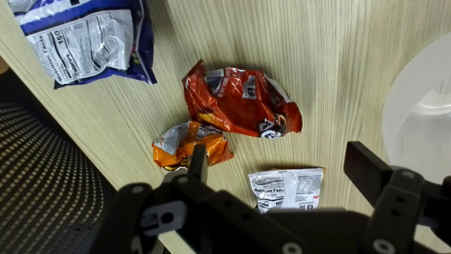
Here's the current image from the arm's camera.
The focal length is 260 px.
Between the white packet seen at <285, 189> and the red snack bag seen at <238, 101>, the one that lies farther from the camera is the white packet.
The maximum extent of the red snack bag seen at <238, 101> is roughly 4.8 inches.
A straight line from the red snack bag seen at <238, 101> to the orange packet seen at <188, 134> would be 3.1 inches long.
In terms of distance to the camera, between the blue bag seen at <90, 35> and the orange packet seen at <188, 134> the larger belongs to the orange packet.
